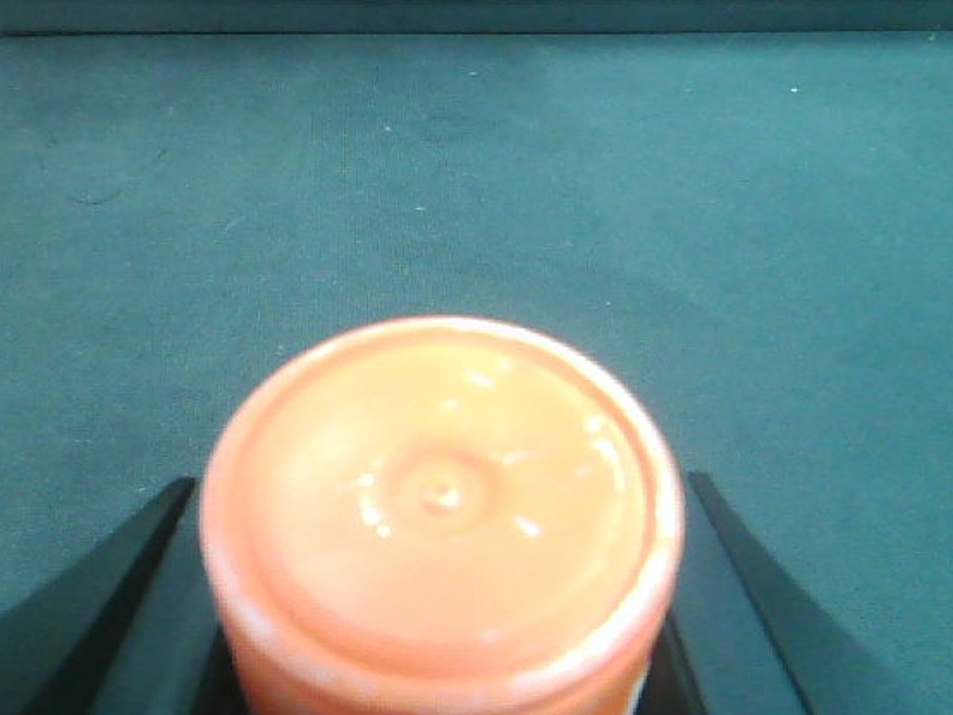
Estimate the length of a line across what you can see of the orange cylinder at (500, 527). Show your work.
Physical size ≈ 4.8 cm
Opposite edges: (202, 527), (682, 527)
Size in the image = 682 − 202 = 480 px
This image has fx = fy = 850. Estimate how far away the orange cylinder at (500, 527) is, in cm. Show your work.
Depth = focal length × physical size / size in the image = 850 × 4.8 / 480 = 8.5 cm
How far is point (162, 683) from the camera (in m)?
0.082
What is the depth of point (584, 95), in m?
0.827
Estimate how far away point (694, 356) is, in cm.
58.4
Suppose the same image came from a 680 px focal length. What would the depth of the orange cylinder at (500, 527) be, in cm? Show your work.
Depth = focal length × physical size / size in the image = 680 × 4.8 / 480 = 6.8 cm
